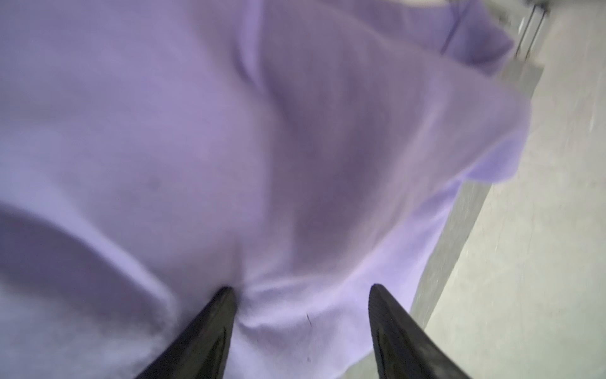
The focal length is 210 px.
the spot at [455, 269] z distance from camera	0.36 metres.
the spot at [429, 273] or the spot at [479, 294] in front	The spot at [429, 273].
the spot at [478, 322] camera depth	0.36 metres.
the spot at [479, 294] distance from the spot at [501, 267]	0.06 metres.
the spot at [177, 326]-the spot at [534, 276] closer to camera	The spot at [177, 326].
real distance the spot at [478, 322] to the spot at [455, 269]	0.09 metres.
camera depth of the spot at [501, 267]	0.32 metres.
straight-line distance the spot at [177, 326] to the spot at [429, 273]	0.28 metres.
